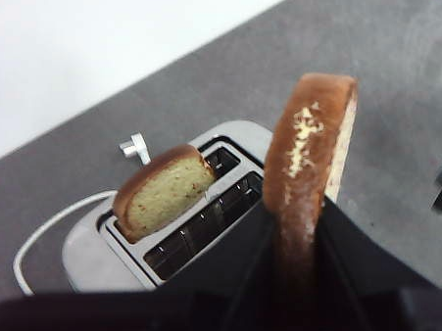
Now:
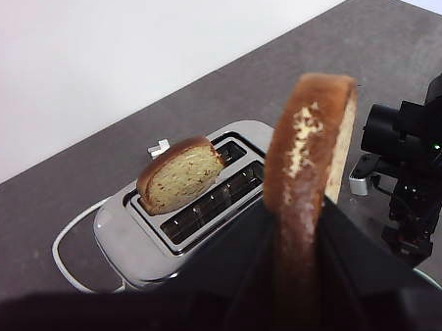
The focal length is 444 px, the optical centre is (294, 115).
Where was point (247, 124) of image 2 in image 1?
[239, 127]
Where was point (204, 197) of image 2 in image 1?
[193, 218]
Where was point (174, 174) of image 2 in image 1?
[158, 192]
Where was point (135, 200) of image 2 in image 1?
[111, 223]
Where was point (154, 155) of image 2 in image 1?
[128, 153]
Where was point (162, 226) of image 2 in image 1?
[145, 256]
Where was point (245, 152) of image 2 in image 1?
[238, 160]
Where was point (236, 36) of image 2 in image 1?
[215, 14]
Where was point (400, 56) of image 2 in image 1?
[393, 37]
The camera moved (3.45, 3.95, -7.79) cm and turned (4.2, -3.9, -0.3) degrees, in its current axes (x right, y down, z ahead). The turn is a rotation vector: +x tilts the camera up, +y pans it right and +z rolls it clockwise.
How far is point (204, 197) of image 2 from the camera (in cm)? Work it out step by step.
Same point in image 1: (193, 218)
Lens distortion: small
Corrected for the turn = (193, 218) rotated by (-4.2, 3.9, 0.3) degrees = (222, 251)
Shift in y = 251 - 197 = 54 px
Pixels from centre = 251 - 115 = 136 px
Depth = (focal length * move down - pixels from centre * move ahead) / shift = (444 * 3.95 - 136 * (-7.79)) / 54 = (1753.8 - (-1059.44)) / 54 = 2813.24 / 54 = 52.1 cm
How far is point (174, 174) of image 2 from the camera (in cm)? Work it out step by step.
Same point in image 1: (158, 192)
Lens distortion: small
Corrected for the turn = (158, 192) rotated by (-4.2, 3.9, 0.3) degrees = (188, 224)
Shift in y = 224 - 174 = 50 px
Pixels from centre = 224 - 115 = 109 px
Depth = (focal length * move down - pixels from centre * move ahead) / shift = (444 * 3.95 - 109 * (-7.79)) / 50 = (1753.8 - (-849.11)) / 50 = 2602.91 / 50 = 52.1 cm
